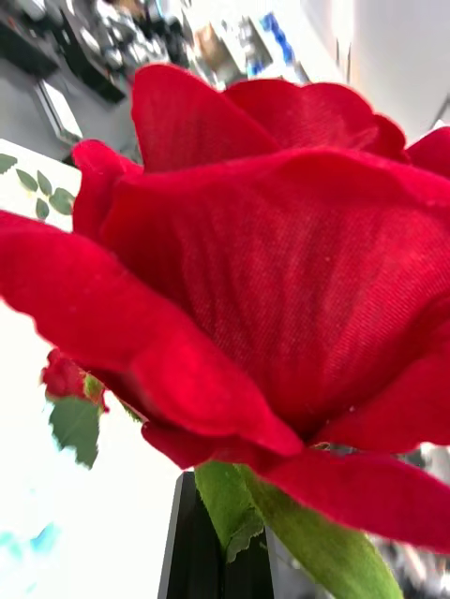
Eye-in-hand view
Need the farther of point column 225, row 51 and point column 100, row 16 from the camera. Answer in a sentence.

Of the two, point column 225, row 51 and point column 100, row 16, the farther is point column 225, row 51.

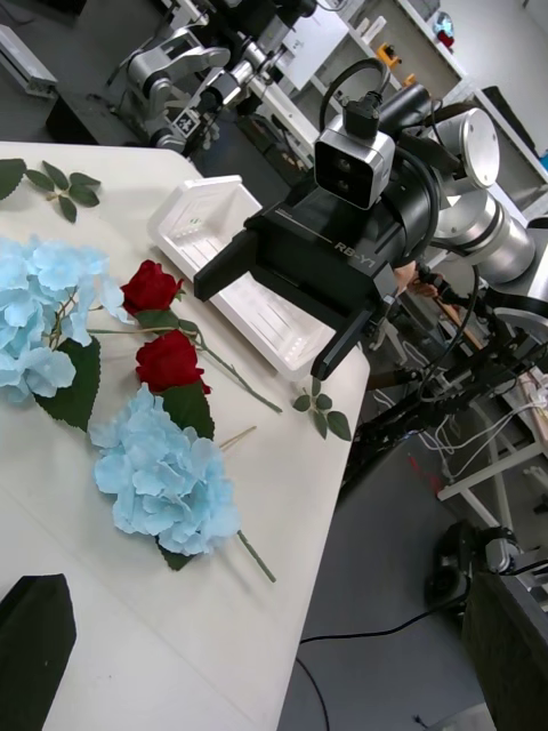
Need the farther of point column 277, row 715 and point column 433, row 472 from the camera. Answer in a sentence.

Of the two, point column 277, row 715 and point column 433, row 472, the farther is point column 433, row 472.

